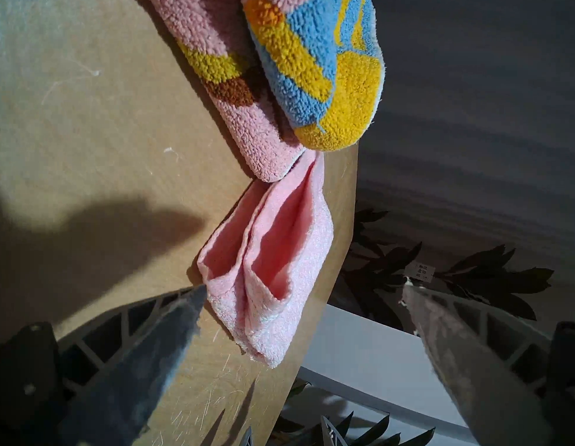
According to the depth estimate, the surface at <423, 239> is 142 centimetres from the camera.
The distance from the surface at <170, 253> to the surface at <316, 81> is 12 centimetres.
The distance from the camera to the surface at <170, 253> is 16 centimetres.
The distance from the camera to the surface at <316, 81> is 12 centimetres.
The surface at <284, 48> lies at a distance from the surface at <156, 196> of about 9 centimetres.
